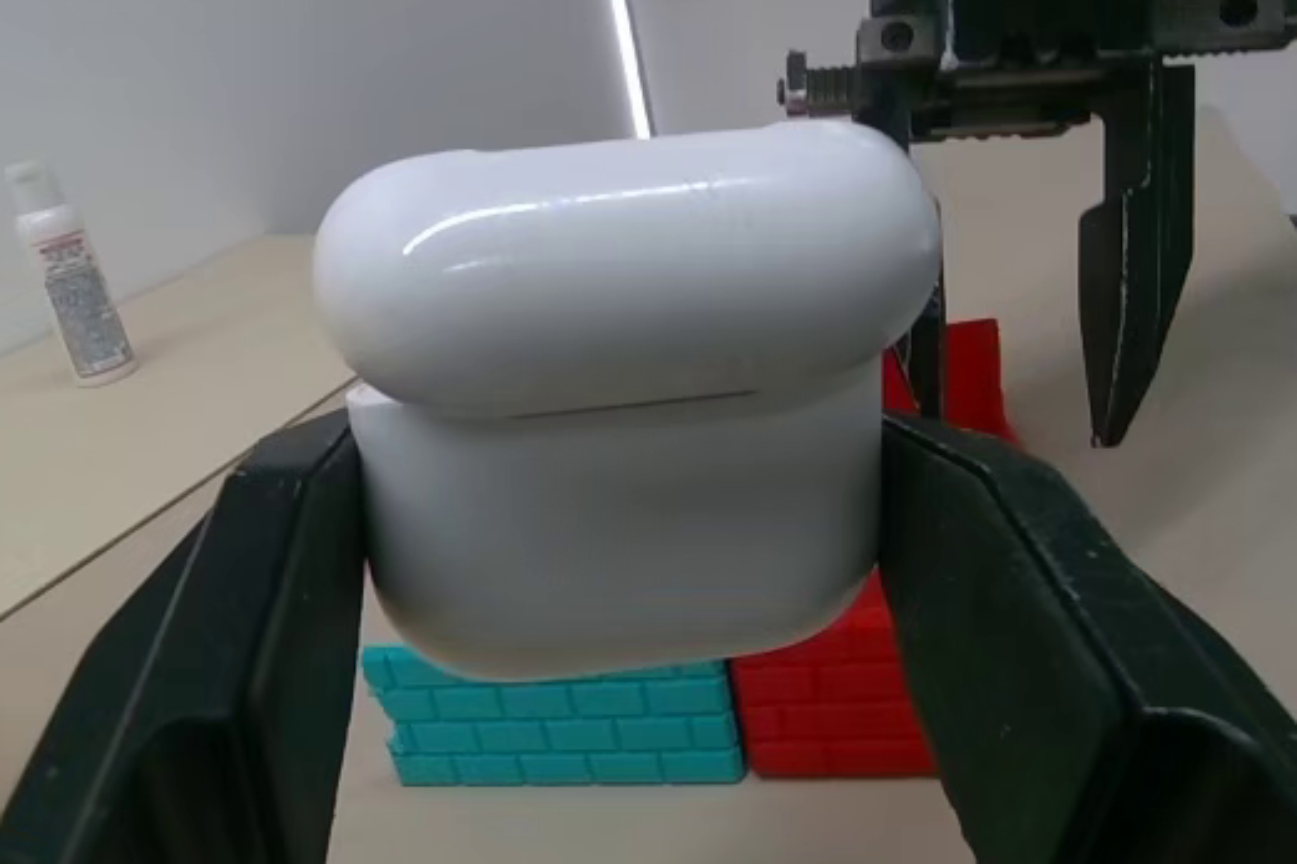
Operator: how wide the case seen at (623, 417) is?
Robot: 4.7 cm
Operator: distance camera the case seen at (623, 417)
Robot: 8.4 cm
